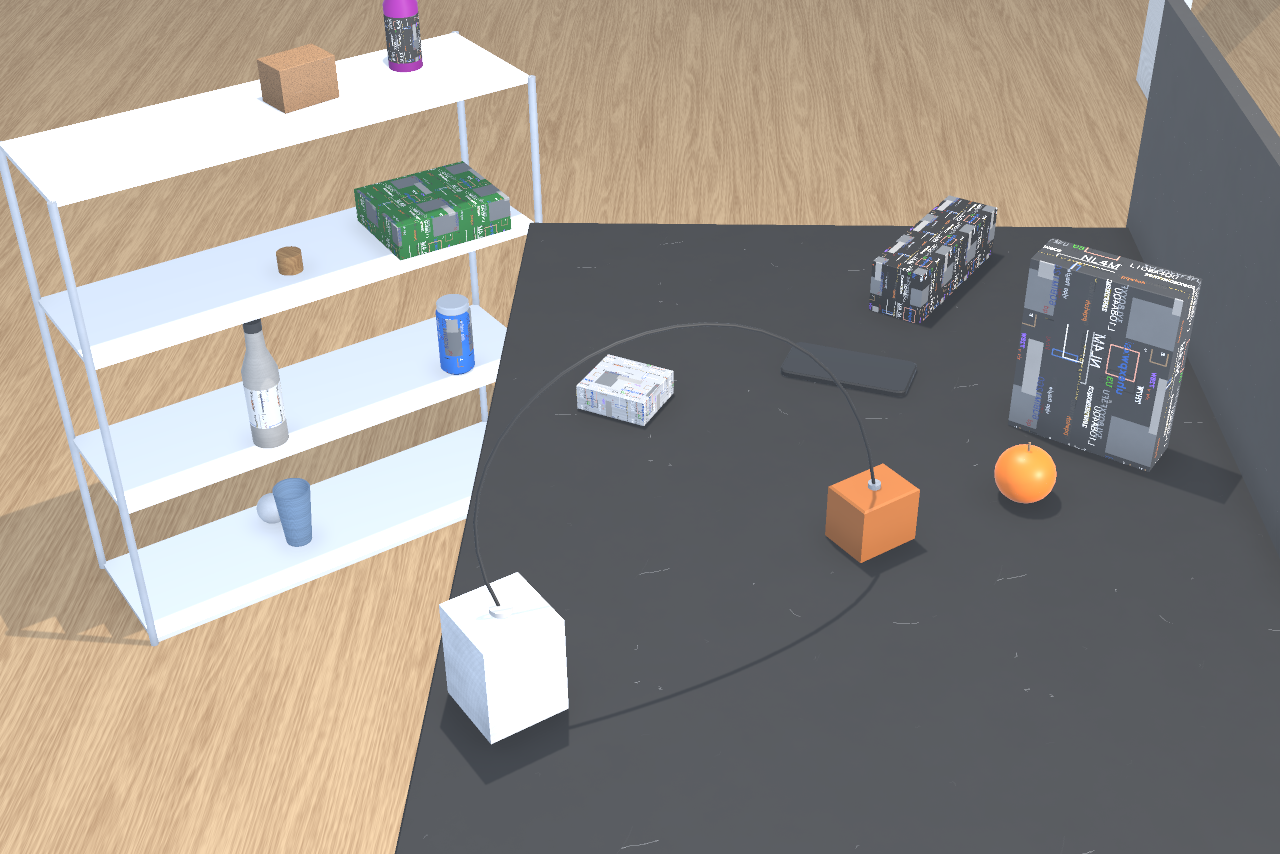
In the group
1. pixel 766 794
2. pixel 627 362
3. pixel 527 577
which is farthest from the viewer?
pixel 627 362

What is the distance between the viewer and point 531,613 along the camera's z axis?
1.379 metres

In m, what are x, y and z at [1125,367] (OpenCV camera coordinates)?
(0.500, -0.061, 1.677)

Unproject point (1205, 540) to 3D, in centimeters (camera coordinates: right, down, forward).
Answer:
(56.4, 11.3, 162.2)

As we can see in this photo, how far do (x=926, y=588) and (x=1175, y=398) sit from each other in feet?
1.223

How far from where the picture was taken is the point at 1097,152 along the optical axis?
4342 mm

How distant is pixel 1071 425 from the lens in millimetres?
1748

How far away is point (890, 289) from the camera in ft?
6.491

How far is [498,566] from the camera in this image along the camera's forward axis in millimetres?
1600

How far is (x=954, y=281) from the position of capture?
2039 mm

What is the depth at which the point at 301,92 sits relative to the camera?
8.342ft

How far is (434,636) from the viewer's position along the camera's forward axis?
2.752 m

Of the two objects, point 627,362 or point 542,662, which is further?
point 627,362

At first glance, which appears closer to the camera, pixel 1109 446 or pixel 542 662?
pixel 542 662

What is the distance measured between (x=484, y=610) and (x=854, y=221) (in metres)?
2.799

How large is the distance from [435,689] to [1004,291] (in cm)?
96.3

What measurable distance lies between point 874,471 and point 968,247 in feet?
1.757

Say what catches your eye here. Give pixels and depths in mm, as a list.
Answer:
- box (625,389): 1809 mm
